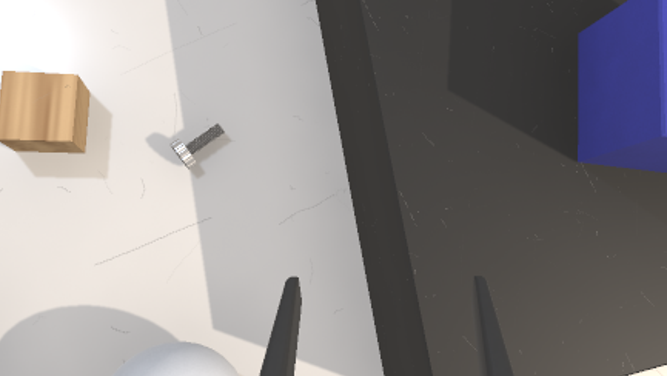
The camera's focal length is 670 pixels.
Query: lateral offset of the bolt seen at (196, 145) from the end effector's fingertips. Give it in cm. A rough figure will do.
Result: left 9 centimetres
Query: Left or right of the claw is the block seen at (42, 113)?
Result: left
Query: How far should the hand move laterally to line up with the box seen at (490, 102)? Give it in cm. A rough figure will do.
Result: right 4 centimetres
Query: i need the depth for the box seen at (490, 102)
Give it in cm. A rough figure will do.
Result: 27 centimetres
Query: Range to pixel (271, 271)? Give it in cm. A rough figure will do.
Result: 31 centimetres
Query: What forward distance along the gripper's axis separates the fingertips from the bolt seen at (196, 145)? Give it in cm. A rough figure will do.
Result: 15 centimetres
